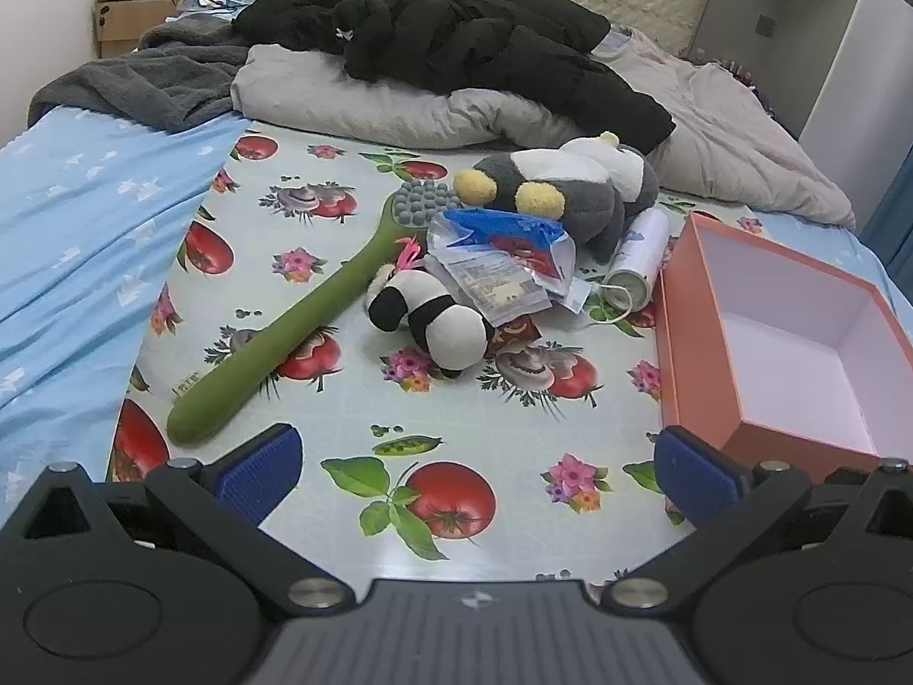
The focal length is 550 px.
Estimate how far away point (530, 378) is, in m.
0.52
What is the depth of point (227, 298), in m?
0.50
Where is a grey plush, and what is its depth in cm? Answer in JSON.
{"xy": [568, 192], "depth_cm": 61.4}
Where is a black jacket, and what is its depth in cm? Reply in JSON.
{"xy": [481, 33], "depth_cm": 85.3}
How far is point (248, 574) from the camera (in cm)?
6.0
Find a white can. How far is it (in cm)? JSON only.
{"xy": [638, 256], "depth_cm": 63.9}
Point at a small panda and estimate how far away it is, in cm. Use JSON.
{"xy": [433, 315], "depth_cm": 48.6}
